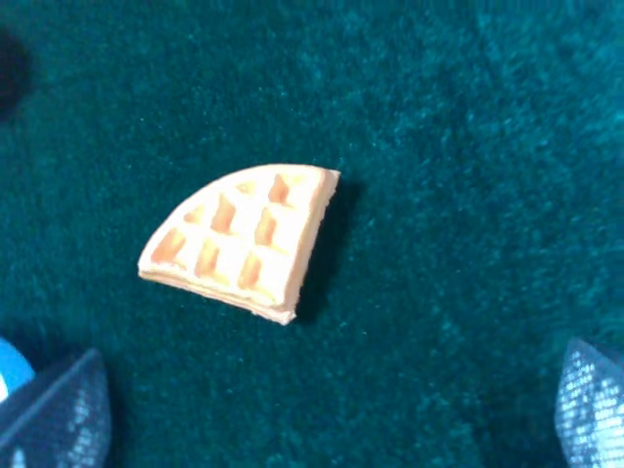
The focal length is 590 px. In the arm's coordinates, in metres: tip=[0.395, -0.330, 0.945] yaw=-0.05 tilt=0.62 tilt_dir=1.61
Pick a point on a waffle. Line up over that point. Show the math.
Waffle: pixel (239, 241)
Where the gripper would land: (329, 375)
Offset right in the image ≈ -0.044 m
Offset up in the image ≈ 0.066 m
Image right, in the arm's axes = (cos(yaw), sin(yaw)) = (cos(-0.05), sin(-0.05)) = (0.999, -0.050)
Image up, in the arm's axes = (-sin(yaw), cos(yaw)) = (0.050, 0.999)
Move = offset right * image right + offset up * image up = -0.044 * (0.999, -0.050) + 0.066 * (0.050, 0.999) = (-0.041, 0.068) m
Target = tip + move = (0.395, -0.330) + (-0.041, 0.068) = (0.354, -0.262) m
Distance to move = sqrt((-0.041)^2 + 0.068^2) = 0.079 m
Lined up before the move (within 0.02 m)? 0.079 >= 0.02, so no
